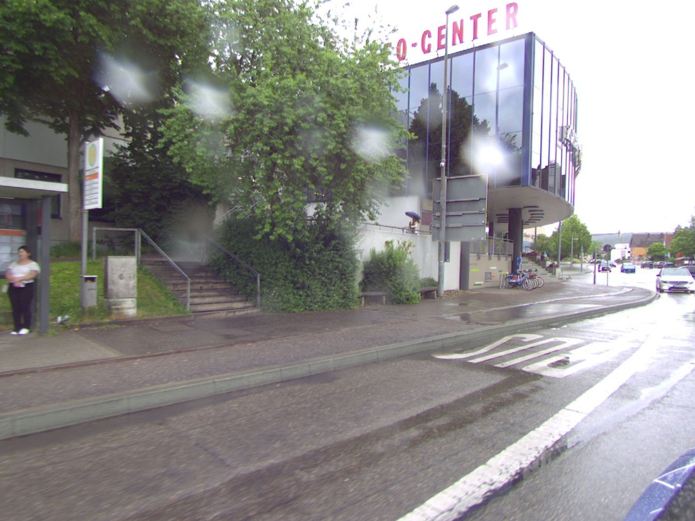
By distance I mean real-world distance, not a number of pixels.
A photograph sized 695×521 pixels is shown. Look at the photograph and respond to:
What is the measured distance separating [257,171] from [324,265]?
4.13m

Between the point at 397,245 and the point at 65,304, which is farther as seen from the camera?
the point at 397,245

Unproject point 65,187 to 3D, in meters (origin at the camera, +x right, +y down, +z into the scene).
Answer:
(-4.52, -1.14, 6.84)

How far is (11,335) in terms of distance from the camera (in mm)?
7204

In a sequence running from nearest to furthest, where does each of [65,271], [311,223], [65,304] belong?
[65,304] < [65,271] < [311,223]

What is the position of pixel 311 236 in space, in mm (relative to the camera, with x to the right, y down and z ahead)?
(-1057, -688, 13189)

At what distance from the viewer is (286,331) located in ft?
30.2

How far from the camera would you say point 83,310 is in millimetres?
8554

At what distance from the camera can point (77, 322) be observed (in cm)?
829

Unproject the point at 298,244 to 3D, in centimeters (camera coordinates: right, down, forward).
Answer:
(-142, -45, 1302)

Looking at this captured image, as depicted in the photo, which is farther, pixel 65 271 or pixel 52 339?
pixel 65 271

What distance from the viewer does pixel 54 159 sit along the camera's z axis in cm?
1771

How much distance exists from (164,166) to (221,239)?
5.64m

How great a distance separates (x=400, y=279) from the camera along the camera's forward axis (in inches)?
648

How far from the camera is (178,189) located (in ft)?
56.7

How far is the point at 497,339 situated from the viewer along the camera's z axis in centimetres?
941

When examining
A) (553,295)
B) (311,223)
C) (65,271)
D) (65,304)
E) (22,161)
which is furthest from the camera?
(553,295)

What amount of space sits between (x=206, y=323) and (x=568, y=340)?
752 centimetres

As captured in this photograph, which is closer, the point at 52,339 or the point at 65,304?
the point at 52,339

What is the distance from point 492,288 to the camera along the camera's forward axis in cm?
2492

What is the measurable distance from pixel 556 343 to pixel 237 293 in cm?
774

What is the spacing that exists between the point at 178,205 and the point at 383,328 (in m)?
11.3

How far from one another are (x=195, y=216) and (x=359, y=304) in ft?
26.1
